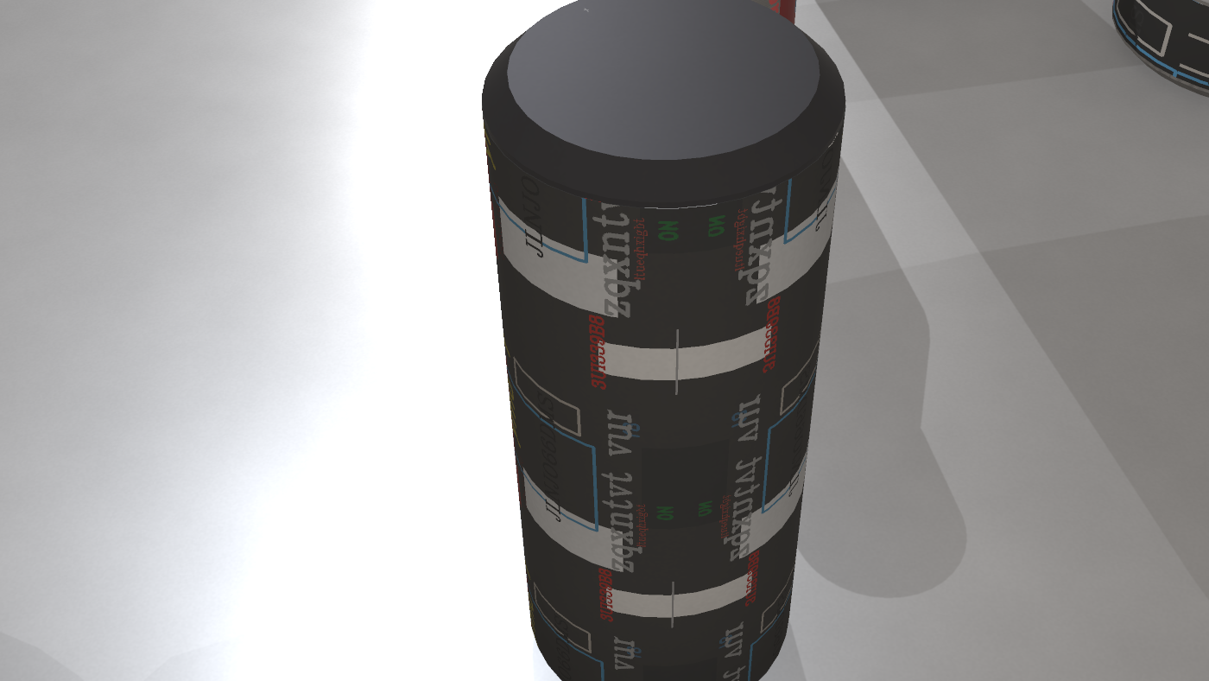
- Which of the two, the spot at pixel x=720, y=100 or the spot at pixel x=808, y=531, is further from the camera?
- I think the spot at pixel x=808, y=531.
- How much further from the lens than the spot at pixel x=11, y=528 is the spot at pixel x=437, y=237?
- 70 mm.
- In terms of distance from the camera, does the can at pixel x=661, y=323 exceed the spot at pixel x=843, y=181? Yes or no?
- no
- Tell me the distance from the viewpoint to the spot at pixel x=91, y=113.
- Approximately 440 mm.
